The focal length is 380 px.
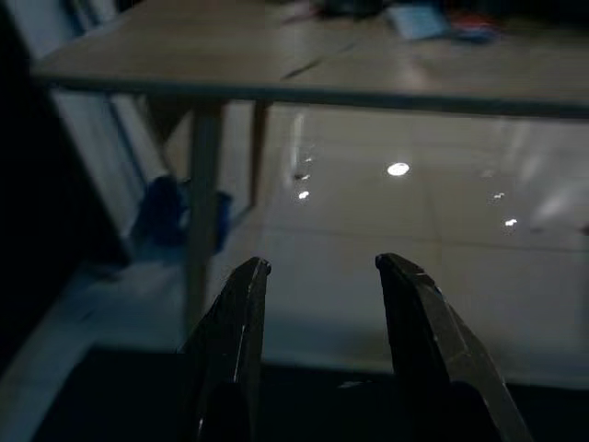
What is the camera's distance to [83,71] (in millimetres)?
390

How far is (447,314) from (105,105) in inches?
42.49

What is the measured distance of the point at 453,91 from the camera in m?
0.331

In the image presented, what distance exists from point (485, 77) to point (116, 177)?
0.958 meters

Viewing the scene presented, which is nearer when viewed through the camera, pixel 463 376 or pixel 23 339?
pixel 463 376

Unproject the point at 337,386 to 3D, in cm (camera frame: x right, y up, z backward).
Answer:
(8.6, -37.5, -85.8)

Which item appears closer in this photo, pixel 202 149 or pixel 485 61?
pixel 485 61

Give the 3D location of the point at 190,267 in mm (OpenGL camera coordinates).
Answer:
(-191, -84, -675)

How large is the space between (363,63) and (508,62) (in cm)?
14.3

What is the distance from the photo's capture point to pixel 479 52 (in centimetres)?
39.8

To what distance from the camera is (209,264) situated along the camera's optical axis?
27.06 inches

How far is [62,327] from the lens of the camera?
3.225 feet

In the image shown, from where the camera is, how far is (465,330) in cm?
7.8

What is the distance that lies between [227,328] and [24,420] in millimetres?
1029

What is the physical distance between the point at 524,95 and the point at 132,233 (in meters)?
1.071

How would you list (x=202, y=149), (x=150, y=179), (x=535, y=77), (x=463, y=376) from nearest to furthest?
(x=463, y=376), (x=535, y=77), (x=202, y=149), (x=150, y=179)

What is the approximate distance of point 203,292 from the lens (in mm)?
725

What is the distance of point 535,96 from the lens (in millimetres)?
320

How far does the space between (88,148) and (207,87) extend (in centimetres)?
69.1

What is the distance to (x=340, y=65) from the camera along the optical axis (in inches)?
14.97

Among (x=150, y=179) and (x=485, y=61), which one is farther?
(x=150, y=179)

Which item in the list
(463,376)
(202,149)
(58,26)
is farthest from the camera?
(58,26)

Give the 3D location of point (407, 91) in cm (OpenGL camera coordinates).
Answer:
(9.5, 11.2, -33.4)
